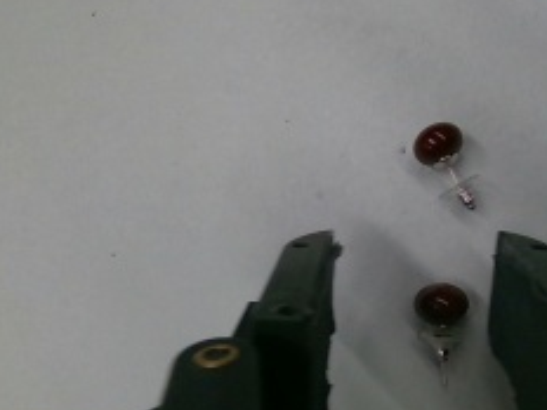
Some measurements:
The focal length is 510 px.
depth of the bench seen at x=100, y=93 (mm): 155
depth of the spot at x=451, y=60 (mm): 122
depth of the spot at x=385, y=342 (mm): 111
